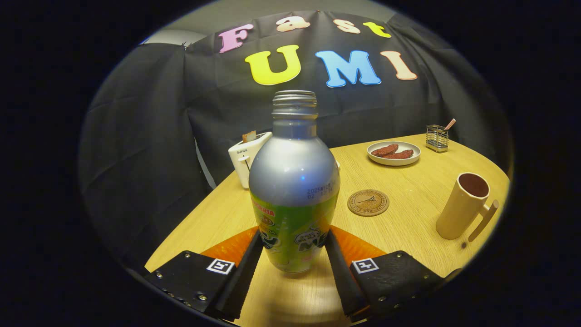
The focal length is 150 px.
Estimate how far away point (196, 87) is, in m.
0.62
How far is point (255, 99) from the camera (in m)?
0.68
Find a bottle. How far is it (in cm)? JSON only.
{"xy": [294, 181], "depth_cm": 7.8}
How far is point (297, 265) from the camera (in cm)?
11.9
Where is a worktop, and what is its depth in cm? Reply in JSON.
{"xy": [408, 218], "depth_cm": 19.7}
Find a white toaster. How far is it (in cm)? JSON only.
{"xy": [245, 156], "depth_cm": 41.0}
